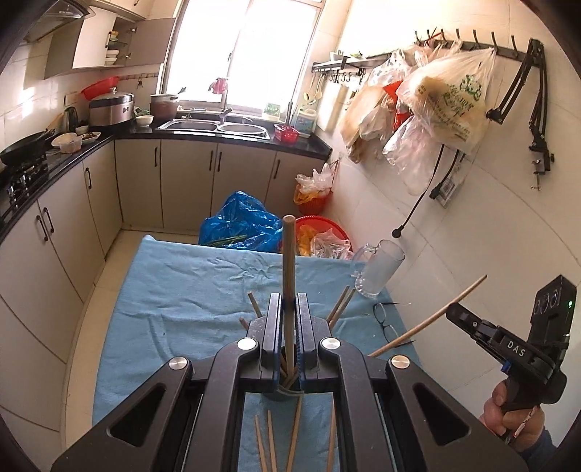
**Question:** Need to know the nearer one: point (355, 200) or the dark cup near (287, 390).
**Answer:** the dark cup near (287, 390)

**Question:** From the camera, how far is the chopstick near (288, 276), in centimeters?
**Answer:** ~11.1 cm

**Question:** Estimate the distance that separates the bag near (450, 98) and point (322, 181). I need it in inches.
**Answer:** ~34.4 in

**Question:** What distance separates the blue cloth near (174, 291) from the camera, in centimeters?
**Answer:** ~42.9 cm

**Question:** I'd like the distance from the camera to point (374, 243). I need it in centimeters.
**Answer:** ~88.9 cm

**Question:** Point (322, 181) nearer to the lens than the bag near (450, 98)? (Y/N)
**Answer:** N

